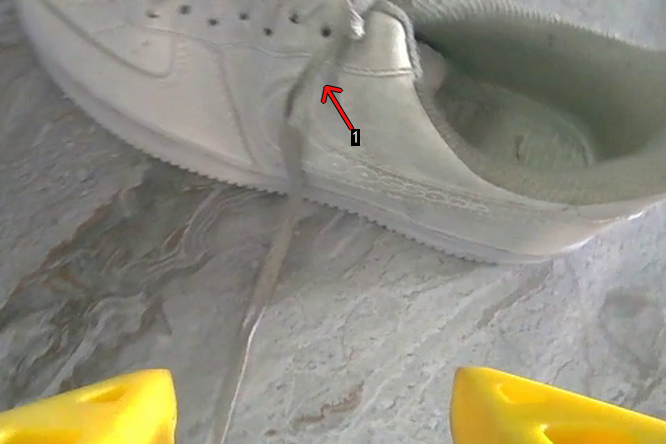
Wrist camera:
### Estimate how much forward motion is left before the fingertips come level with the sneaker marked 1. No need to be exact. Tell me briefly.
Roughly 11 cm ahead of the tips.

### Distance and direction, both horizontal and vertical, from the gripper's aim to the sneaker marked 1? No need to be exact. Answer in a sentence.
The move is 0 cm to the right and 3 cm up.

